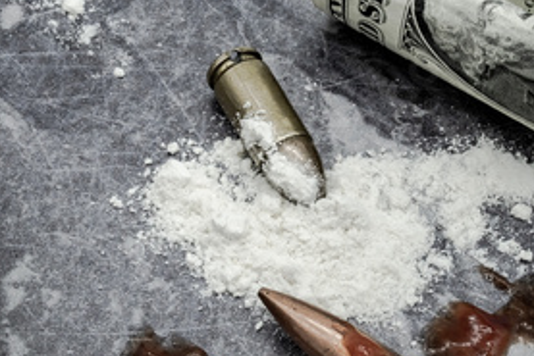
Do you know how wide the bullet casing at <268, 108> is, in metres?

0.010 m

What size is the bullet casing at <268, 108> along its longest edge?
[1] 0.006 m
[2] 0.028 m
[3] 0.060 m
[4] 0.013 m

2

I'd like the distance from the camera to the bullet casing at <268, 108>.
[1] 0.032 m
[2] 0.137 m
[3] 0.284 m
[4] 0.066 m

3

